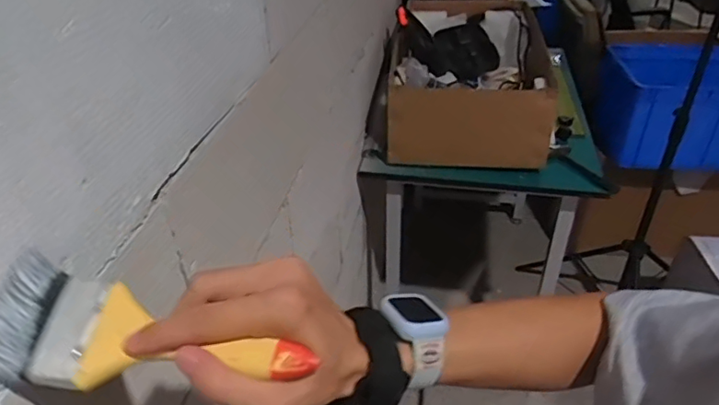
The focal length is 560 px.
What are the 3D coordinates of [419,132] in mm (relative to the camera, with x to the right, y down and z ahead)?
(140, -164, 1310)

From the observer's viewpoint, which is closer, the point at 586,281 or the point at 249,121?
the point at 249,121

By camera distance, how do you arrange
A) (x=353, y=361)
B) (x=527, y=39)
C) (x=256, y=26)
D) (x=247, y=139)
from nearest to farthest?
1. (x=353, y=361)
2. (x=256, y=26)
3. (x=247, y=139)
4. (x=527, y=39)

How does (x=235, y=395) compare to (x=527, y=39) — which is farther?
(x=527, y=39)

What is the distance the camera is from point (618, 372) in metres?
0.36

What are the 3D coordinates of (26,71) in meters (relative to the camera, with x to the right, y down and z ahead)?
(-0.181, -0.071, 0.314)

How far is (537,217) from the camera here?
93.03 inches

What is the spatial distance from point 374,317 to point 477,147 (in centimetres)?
100.2

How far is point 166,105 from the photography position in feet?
1.54

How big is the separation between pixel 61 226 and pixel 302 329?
17.5 centimetres

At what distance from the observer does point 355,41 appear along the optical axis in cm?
120.5

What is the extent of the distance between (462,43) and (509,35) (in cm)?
15.2

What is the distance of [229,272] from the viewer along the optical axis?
12.05 inches

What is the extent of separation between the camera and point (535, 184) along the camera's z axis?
4.413 ft

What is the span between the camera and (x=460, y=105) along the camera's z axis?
4.128 ft

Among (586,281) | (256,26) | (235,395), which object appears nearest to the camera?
(235,395)

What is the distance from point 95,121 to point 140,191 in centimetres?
7.7

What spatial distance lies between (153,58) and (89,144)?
0.357 ft

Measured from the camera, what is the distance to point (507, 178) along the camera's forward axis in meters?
1.34

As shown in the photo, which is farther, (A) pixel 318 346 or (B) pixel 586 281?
(B) pixel 586 281

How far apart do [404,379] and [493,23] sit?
4.766 feet

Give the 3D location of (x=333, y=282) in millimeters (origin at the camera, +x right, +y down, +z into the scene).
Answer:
(-53, 165, 1159)

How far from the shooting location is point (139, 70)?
0.43 metres
